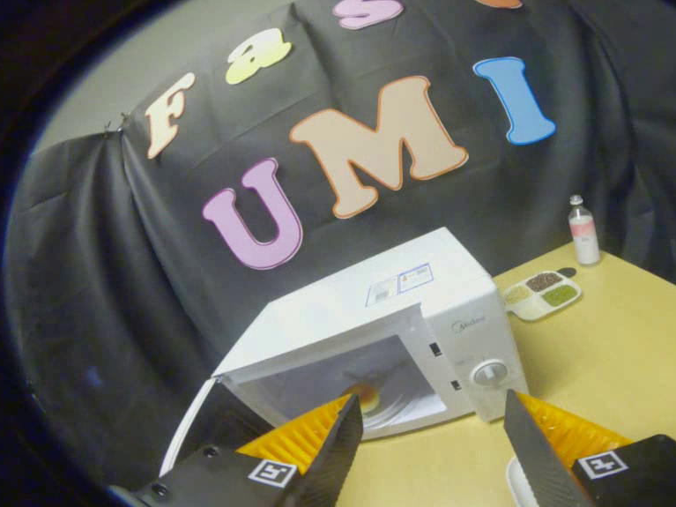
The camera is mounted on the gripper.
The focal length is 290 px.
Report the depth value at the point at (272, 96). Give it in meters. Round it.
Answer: Around 0.64 meters.
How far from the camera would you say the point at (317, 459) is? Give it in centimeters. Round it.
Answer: Around 8 centimeters.
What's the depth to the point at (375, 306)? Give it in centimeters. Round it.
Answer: Close to 32 centimeters.
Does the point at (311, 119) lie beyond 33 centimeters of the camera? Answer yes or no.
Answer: yes
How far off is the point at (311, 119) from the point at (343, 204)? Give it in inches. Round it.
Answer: ~10 inches
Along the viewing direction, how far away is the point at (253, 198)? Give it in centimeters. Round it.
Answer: It's about 73 centimeters away.
